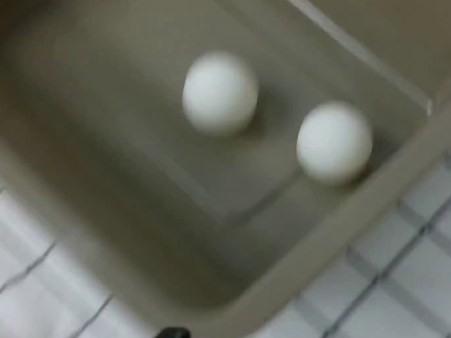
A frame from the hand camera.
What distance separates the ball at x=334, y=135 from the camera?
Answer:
approximately 30.1 centimeters
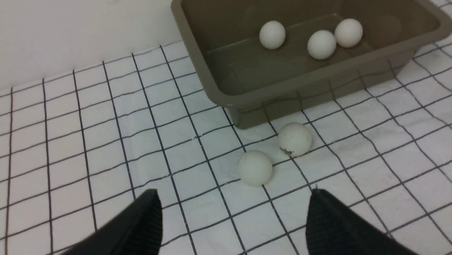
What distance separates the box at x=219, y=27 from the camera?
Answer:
approximately 49.6 centimeters
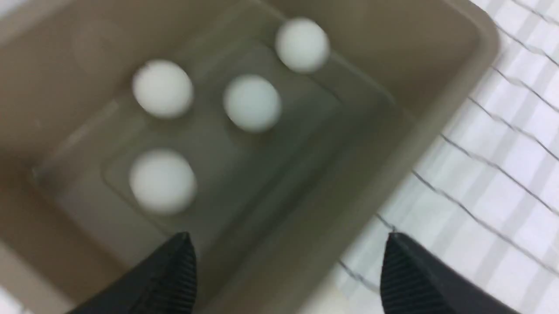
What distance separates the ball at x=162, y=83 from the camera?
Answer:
approximately 27.1 centimeters
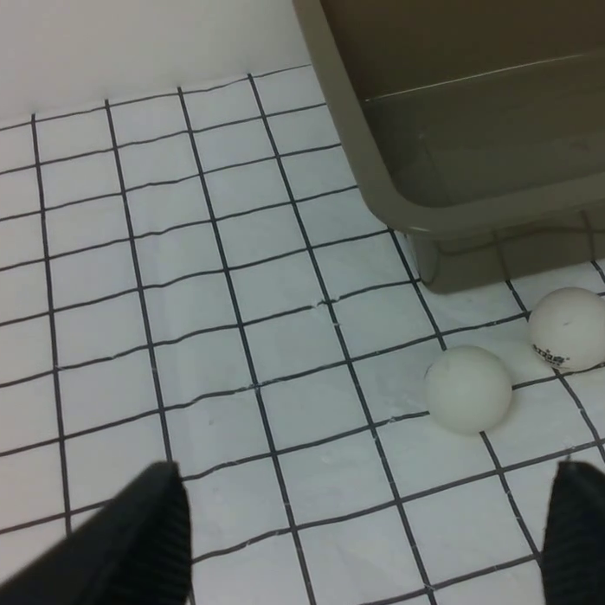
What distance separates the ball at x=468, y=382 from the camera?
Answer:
approximately 34.7 centimeters
